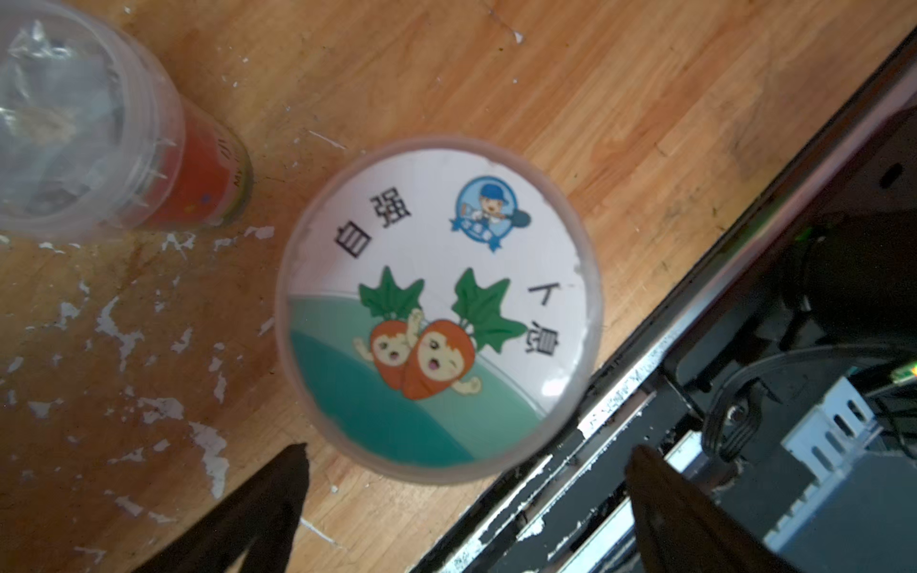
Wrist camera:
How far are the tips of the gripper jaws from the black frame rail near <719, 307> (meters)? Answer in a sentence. Right now, the black frame rail near <719, 307> is 0.161 m from the gripper tips.
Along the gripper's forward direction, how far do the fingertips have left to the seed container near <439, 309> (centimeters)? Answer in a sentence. Only counting the approach direction, the seed container near <439, 309> is forward of the fingertip plane by 0.5 cm.
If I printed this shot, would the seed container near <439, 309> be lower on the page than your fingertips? No.
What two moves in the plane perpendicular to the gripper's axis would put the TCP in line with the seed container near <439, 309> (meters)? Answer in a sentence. The in-plane displacement from the gripper axis to the seed container near <439, 309> amounts to 0.006 m to the left and 0.045 m up.
